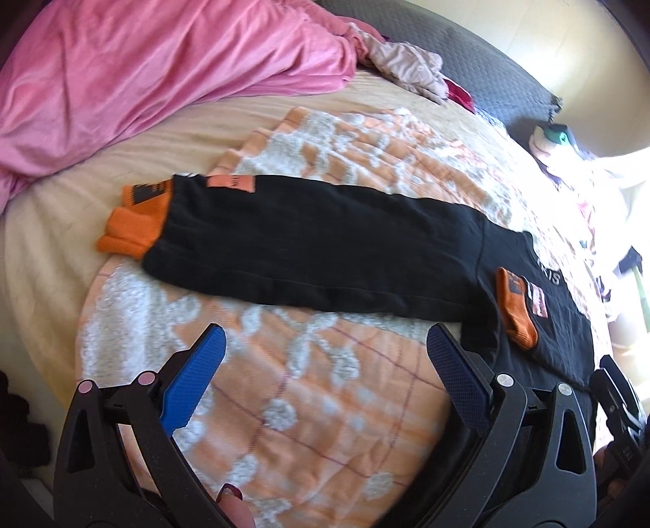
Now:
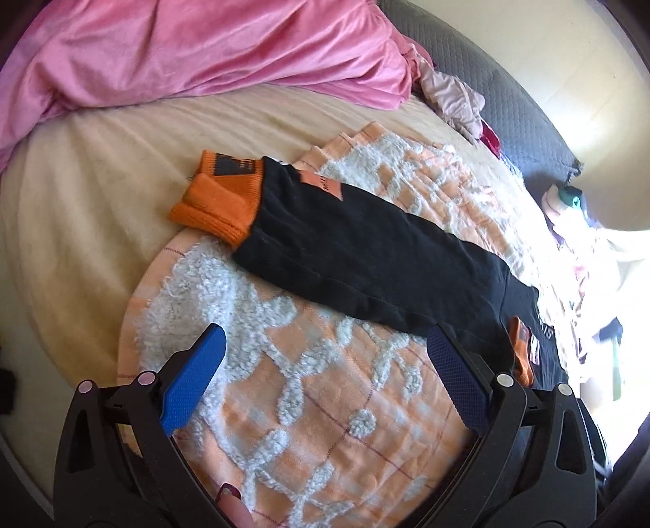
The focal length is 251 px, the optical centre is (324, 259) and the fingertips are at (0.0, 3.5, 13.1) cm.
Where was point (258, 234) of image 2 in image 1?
[159, 245]
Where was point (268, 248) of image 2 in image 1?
[166, 254]
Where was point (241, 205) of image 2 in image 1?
[148, 224]
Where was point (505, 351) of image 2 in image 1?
[487, 310]
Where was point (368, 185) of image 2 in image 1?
[292, 169]
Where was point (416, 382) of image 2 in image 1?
[349, 366]
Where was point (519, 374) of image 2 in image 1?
[514, 334]
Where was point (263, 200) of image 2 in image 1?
[170, 213]
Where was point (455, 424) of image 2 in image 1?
[422, 412]
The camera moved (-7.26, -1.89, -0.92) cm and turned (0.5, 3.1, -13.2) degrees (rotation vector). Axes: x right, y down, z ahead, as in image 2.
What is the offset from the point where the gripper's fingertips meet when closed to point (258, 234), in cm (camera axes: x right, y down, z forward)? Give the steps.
Match in image 1: (159, 245)
Lens distortion: too large to triangulate
Depth ≈ 14.4 cm
Right of the camera = (x − centre x) × depth ÷ focal length = (258 − 324) × 14.4 ÷ 251 = -3.8 cm
Down from the camera = (y − centre y) × depth ÷ focal length = (234 − 259) × 14.4 ÷ 251 = -1.4 cm
Offset = (right, down, depth) − fingertips = (-3.8, -1.4, 14.4) − (0.0, 3.5, 13.1) = (-3.8, -4.9, 1.3) cm
Between the fingers? no
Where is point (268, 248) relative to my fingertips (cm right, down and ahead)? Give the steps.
Match in image 1: (166, 254)
Lens distortion: too large to triangulate
Depth ≈ 14.3 cm
Right of the camera = (x − centre x) × depth ÷ focal length = (268 − 324) × 14.3 ÷ 251 = -3.2 cm
Down from the camera = (y − centre y) × depth ÷ focal length = (248 − 259) × 14.3 ÷ 251 = -0.6 cm
Offset = (right, down, depth) − fingertips = (-3.2, -0.6, 14.3) − (0.0, 3.5, 13.1) = (-3.2, -4.1, 1.2) cm
Between the fingers? no
